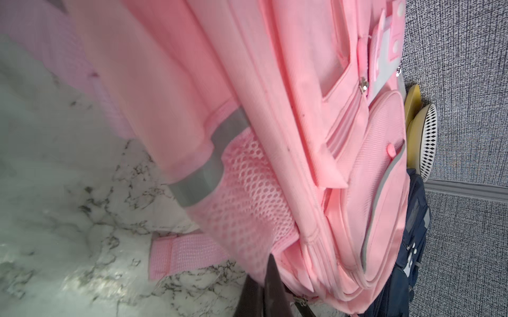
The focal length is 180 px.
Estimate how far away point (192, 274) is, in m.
0.14
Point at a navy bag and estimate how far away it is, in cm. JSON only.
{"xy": [390, 304], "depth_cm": 35.6}
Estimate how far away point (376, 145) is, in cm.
20.6
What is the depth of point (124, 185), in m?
0.11
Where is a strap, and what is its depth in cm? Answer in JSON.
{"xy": [187, 252], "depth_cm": 13.3}
